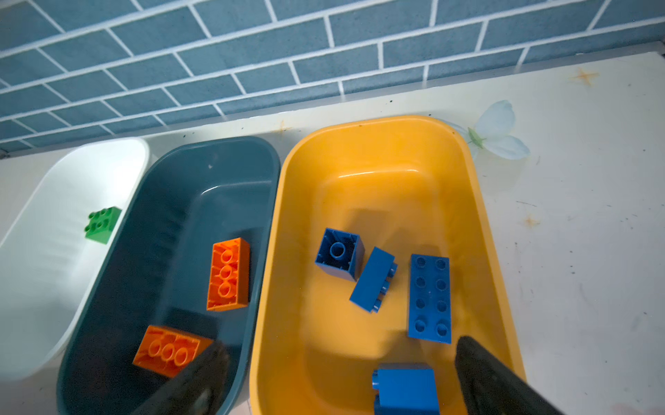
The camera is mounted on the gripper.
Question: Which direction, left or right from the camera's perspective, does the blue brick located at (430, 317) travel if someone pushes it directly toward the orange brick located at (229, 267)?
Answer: left

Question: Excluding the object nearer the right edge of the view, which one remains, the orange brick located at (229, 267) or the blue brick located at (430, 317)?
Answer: the orange brick

